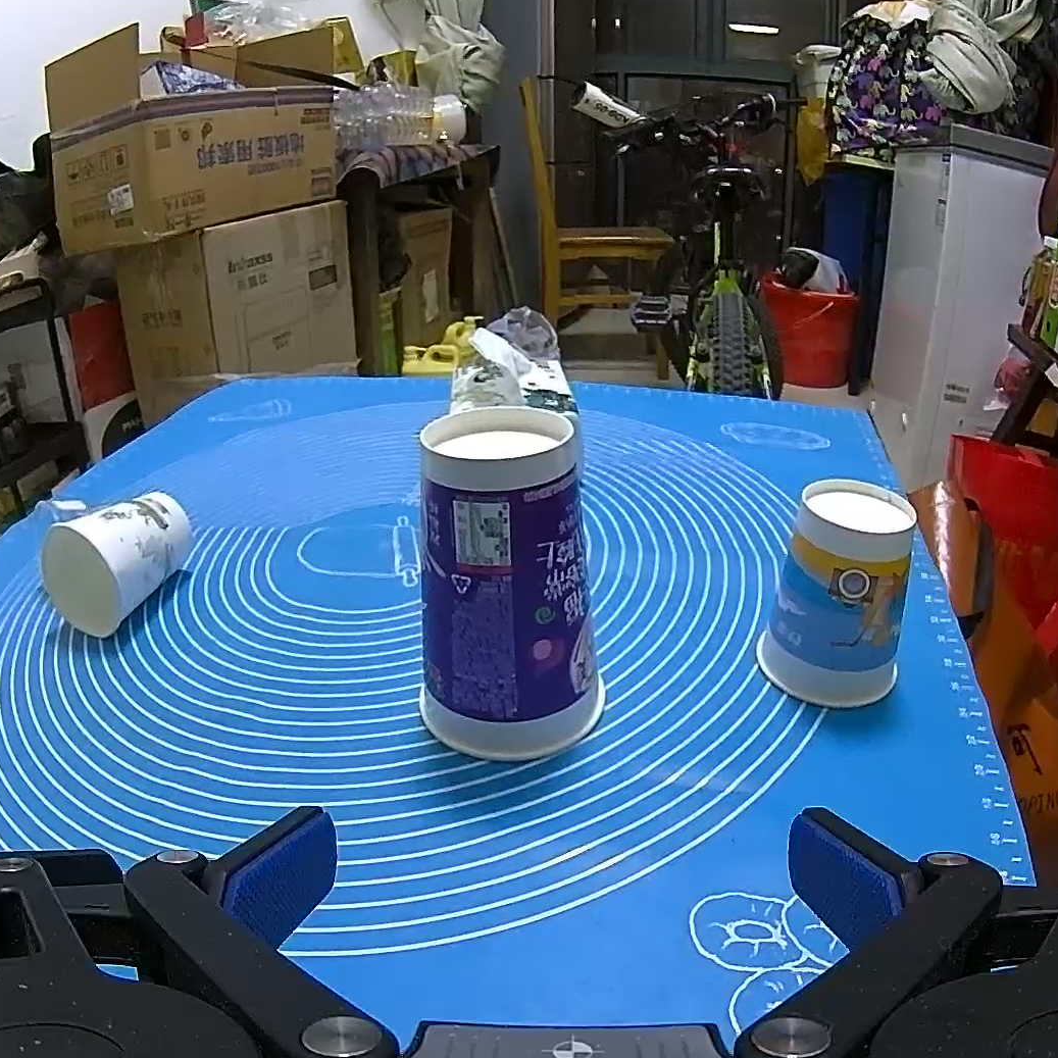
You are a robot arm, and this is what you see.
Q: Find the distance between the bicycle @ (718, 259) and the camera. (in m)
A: ~1.158 m
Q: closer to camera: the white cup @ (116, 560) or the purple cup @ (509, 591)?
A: the purple cup
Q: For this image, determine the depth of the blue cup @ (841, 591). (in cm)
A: ~30.3 cm
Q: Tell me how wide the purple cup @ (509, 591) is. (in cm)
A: ~6.1 cm
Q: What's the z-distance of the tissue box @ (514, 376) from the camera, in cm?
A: ~50.0 cm
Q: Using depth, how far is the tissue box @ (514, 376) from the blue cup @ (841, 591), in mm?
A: ~295 mm
